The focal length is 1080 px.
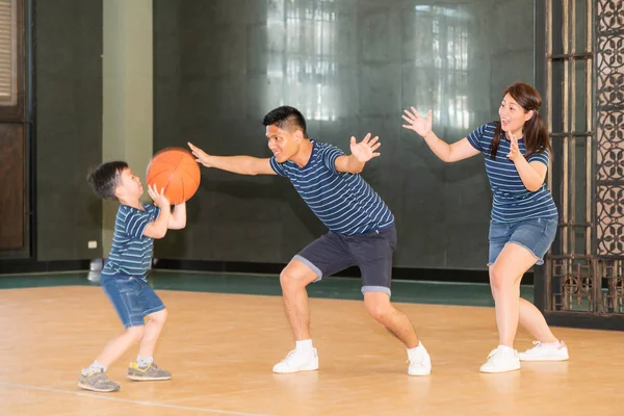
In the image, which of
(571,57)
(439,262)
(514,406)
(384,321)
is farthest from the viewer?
(439,262)

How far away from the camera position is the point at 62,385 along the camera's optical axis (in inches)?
221

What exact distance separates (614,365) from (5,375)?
3480mm

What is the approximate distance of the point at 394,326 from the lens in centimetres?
586

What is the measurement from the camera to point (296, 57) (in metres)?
14.9

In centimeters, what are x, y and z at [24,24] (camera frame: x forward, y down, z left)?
(1520, -259, 405)

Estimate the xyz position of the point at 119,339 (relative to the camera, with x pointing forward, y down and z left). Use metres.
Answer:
(5.51, 0.67, 0.98)

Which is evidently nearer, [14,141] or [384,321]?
[384,321]

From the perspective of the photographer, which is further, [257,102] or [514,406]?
[257,102]

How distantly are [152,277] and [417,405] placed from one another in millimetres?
10163

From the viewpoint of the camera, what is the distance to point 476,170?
13.3m

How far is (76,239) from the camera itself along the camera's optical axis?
15969mm

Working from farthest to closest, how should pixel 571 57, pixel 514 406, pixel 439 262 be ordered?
pixel 439 262 → pixel 571 57 → pixel 514 406

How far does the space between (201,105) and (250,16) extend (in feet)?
4.95

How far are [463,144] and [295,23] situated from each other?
8847 millimetres

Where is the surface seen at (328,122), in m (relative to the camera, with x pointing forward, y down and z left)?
(14.50, -1.15, -0.22)

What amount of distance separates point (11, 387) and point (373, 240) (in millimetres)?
2068

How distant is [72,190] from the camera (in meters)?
15.9

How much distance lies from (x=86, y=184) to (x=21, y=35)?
2.37 metres

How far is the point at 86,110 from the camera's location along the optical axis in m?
16.0

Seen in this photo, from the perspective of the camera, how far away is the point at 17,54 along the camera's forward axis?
15117 mm

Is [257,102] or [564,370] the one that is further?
[257,102]

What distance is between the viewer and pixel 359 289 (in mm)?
12617
